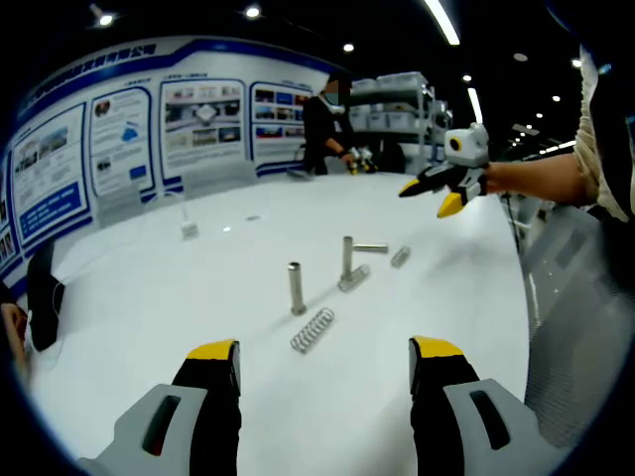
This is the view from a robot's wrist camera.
Along the camera's viewing axis, the spot at pixel column 242, row 254 is 0.34 metres out.
Between the spot at pixel column 386, row 82 and the spot at pixel column 340, row 239, the one that comes first in depth is the spot at pixel column 340, row 239.
Relative to the camera, the spot at pixel column 166, row 304 sits at a depth of 0.21 metres.
The distance between the lens and the spot at pixel column 296, row 85 is 2.17 metres.
In camera coordinates, the spot at pixel column 285, row 96 has a depth of 2.13 metres.
The distance from the camera to the spot at pixel column 370, row 112 is 2.51 metres.
As the crow flies, the spot at pixel column 285, row 96 to the spot at pixel column 166, row 304 is 2.71 metres.
